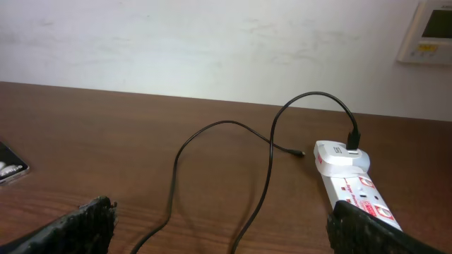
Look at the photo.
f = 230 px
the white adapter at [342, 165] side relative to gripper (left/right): right
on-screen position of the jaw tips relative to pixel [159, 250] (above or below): above
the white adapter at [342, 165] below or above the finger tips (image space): above
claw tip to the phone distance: 0.41 metres
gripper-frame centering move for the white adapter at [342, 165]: right 0.17 metres, down 0.12 metres
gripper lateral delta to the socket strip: right 0.18 metres
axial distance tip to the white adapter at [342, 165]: 0.21 metres
